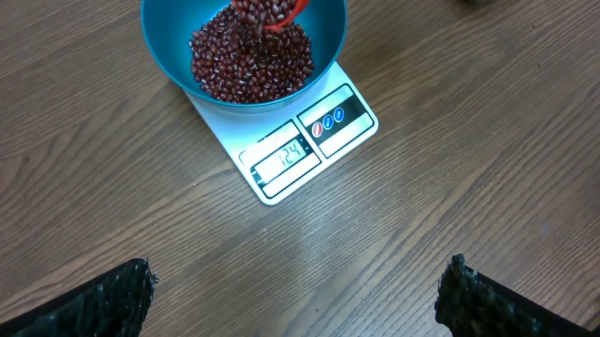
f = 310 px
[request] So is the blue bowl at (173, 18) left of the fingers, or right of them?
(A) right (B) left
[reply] (B)
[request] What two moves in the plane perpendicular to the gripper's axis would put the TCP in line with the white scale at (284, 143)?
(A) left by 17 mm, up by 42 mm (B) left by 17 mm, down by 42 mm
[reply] (B)
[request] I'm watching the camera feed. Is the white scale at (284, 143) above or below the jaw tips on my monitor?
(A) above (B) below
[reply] (A)
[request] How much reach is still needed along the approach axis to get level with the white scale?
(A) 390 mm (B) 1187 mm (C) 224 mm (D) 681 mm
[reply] (C)
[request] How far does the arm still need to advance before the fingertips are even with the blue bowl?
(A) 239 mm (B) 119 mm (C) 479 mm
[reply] (A)
